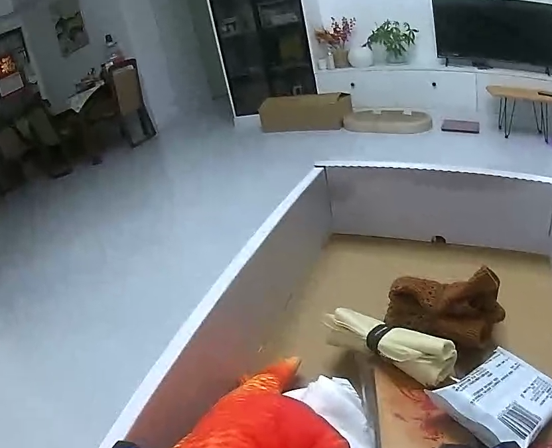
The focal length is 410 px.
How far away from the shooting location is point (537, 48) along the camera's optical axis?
2.306 meters

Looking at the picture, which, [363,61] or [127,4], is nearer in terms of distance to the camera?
[363,61]

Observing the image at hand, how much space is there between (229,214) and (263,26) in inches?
76.62

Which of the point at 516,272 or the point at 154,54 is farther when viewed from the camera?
the point at 154,54

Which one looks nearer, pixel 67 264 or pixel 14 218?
pixel 67 264

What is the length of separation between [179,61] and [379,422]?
14.831ft

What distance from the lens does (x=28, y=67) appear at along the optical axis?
4181 millimetres

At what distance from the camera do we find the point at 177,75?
417.4cm

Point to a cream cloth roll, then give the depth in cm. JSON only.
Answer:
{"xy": [394, 340], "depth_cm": 30.1}

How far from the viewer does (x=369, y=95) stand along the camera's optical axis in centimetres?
301.2

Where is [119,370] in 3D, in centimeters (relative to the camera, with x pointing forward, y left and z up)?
(127.5, 55.4, -47.7)

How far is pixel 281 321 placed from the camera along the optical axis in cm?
40.3

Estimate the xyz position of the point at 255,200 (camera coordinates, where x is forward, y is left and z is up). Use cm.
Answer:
(215.3, 10.9, 12.6)

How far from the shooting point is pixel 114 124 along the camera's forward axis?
3.918 meters

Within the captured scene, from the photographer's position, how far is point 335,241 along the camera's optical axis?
1.745 feet

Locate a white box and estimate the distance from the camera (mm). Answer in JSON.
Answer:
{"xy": [241, 278], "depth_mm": 345}

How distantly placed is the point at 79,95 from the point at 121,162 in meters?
0.965

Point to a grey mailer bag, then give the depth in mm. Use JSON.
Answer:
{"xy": [503, 397], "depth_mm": 234}

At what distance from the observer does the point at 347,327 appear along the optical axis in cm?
33.6

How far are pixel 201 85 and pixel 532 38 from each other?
10.944 ft
